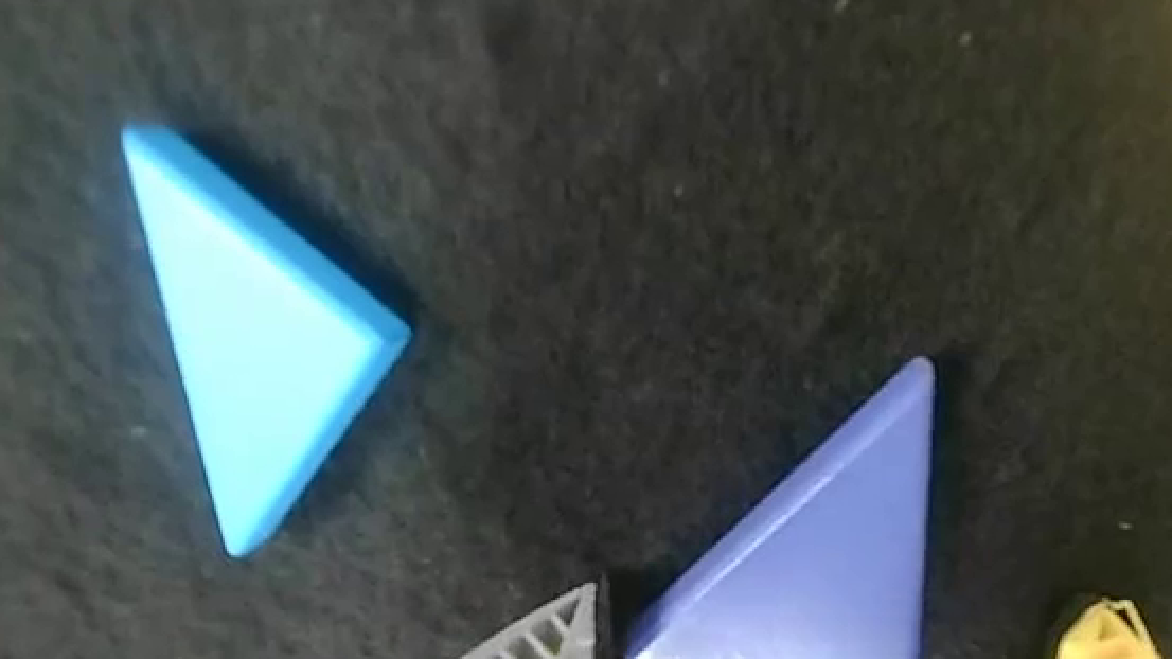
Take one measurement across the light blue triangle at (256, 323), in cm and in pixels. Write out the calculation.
Physical span: about 2.1 cm
Edges: (174, 344), (370, 295)
Apparent span = sqrt((370 - 174)^2 + (344 - 295)^2) = 202 px
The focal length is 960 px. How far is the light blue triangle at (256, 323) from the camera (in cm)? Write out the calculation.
Depth = focal length * physical span / apparent span = 960 * 2.1 / 202 = 10.0 cm
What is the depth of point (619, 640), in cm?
11.7
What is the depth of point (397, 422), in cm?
11.1
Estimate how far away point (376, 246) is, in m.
0.105
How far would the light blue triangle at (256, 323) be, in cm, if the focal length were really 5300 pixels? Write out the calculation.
Depth = focal length * physical span / apparent span = 5300 * 2.1 / 202 = 55.1 cm
